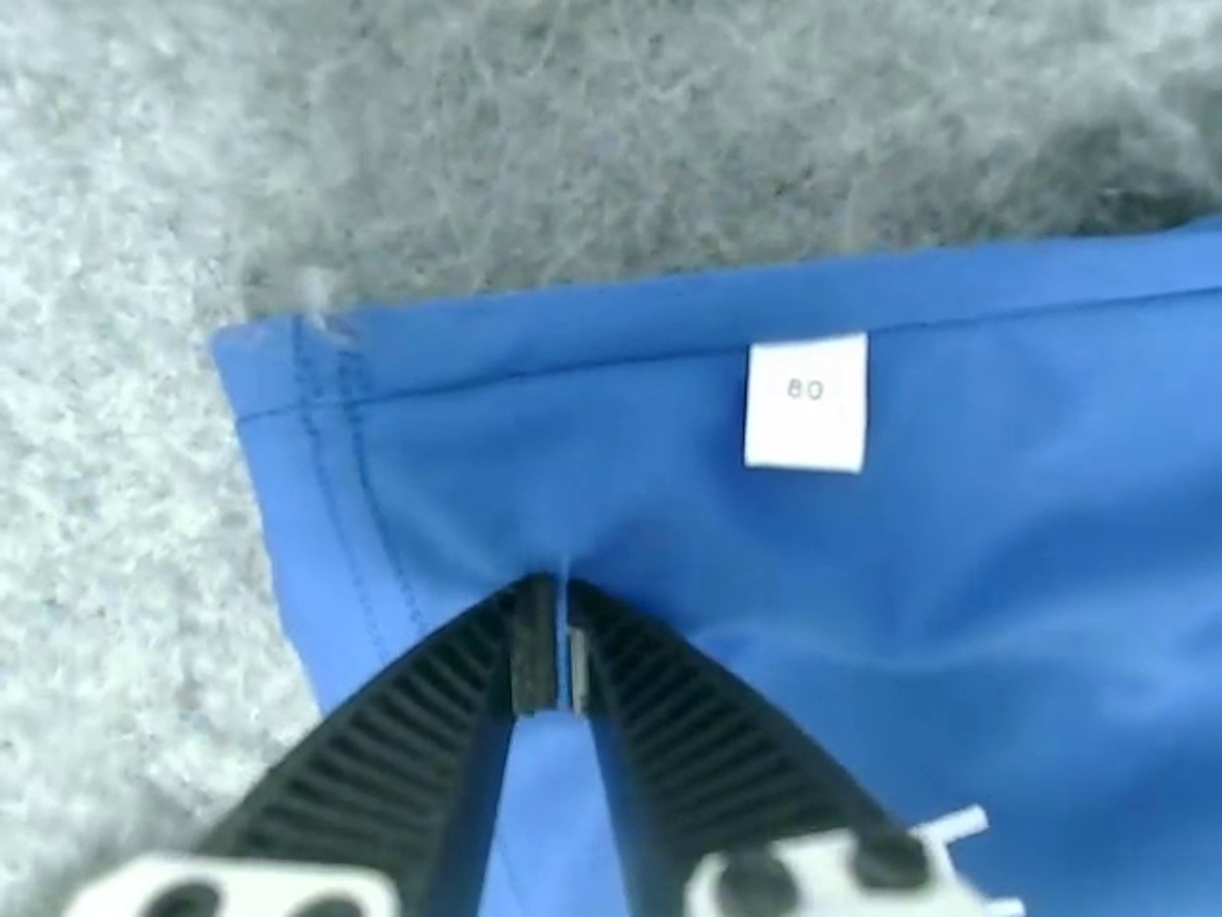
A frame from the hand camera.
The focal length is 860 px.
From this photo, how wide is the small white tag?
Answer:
Roughly 1.5 cm
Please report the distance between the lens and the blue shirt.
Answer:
Roughly 11.8 cm
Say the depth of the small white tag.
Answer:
Roughly 10.9 cm
